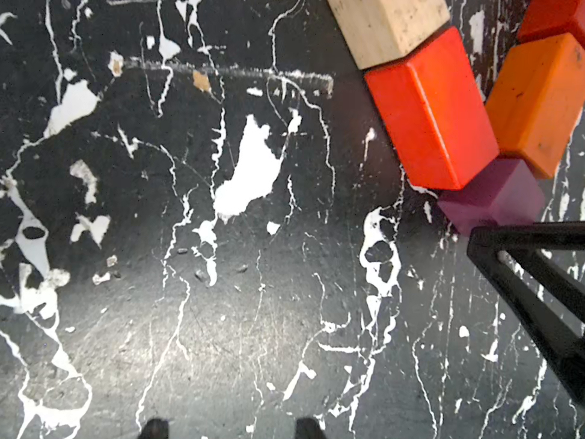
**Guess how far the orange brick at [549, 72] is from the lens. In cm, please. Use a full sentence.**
Relative to the camera, the orange brick at [549, 72] sits at a depth of 19.0 cm.

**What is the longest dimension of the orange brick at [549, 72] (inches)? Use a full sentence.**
Physically, the orange brick at [549, 72] is about 2.4 in in length.

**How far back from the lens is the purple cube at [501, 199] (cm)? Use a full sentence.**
The distance between the lens and the purple cube at [501, 199] is 18.4 cm.

